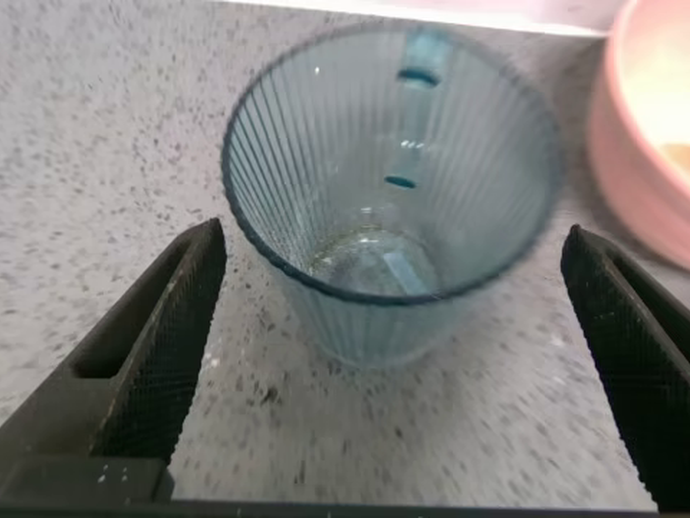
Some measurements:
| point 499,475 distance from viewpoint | 18.0cm. |
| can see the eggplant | False. |
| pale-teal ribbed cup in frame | True. |
